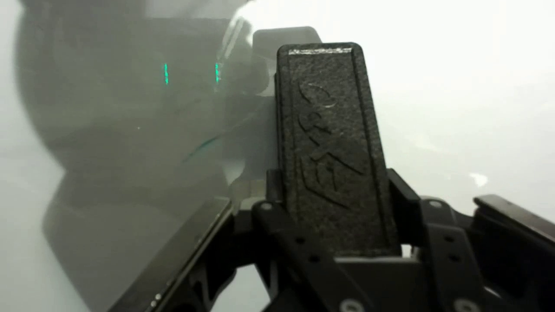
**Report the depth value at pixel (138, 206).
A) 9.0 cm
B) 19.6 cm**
B

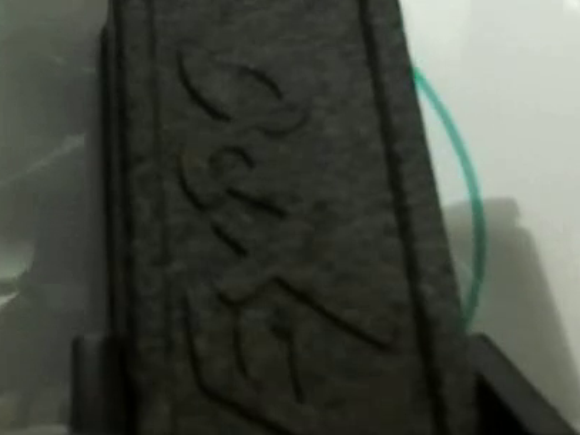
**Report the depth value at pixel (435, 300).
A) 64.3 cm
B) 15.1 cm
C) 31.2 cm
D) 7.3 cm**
B

